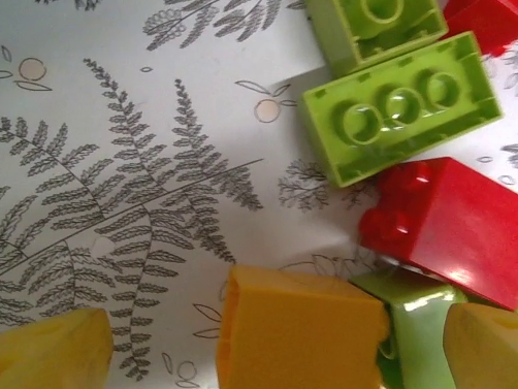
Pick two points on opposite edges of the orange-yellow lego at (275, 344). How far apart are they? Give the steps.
Actual span ≈ 4.6 cm
Edges: (220, 337), (374, 357)
Span in pixels = √((374 - 220)² + (357 - 337)²) = 155 px
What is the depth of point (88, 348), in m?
0.084
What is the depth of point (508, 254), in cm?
11.3
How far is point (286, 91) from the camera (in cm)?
13.6
